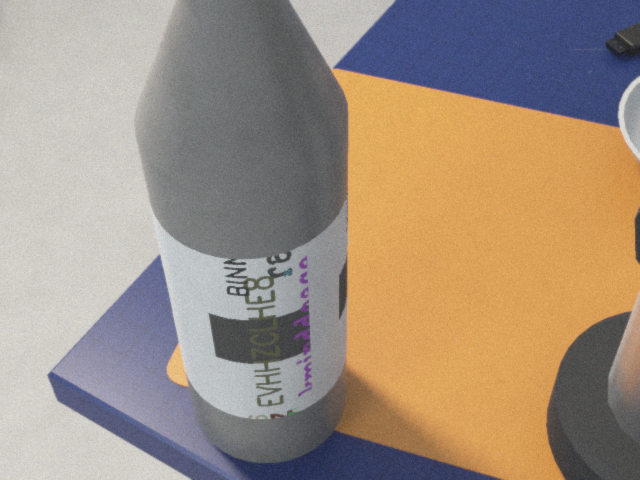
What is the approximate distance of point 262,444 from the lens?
18.12 inches

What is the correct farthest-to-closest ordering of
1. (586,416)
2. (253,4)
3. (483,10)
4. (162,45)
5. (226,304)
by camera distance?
(483,10) > (586,416) > (226,304) > (162,45) > (253,4)

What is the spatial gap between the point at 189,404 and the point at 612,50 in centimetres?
36.8

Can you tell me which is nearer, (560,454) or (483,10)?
(560,454)

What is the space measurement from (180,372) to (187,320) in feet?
0.35

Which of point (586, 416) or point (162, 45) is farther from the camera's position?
point (586, 416)

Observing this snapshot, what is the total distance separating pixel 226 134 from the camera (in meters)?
0.32

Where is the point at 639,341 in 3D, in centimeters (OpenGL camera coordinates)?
(12.9, -4.1, -40.8)

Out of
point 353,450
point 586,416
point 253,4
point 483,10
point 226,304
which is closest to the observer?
point 253,4

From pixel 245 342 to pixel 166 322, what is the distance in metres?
0.14

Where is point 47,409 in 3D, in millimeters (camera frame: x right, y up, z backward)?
(-361, -225, -1336)

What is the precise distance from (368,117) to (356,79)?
0.121 feet

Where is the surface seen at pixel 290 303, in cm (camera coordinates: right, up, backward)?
(-1.1, -2.4, -38.5)

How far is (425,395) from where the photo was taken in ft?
1.63

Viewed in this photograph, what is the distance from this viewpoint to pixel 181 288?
1.281 ft

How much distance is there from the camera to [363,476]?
1.540ft

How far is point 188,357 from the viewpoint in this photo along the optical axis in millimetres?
434

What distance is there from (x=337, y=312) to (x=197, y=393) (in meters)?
0.08

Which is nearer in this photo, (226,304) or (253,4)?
(253,4)

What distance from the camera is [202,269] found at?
37.0cm

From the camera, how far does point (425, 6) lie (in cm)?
70.4

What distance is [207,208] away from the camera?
1.121 feet

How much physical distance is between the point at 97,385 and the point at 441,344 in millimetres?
175
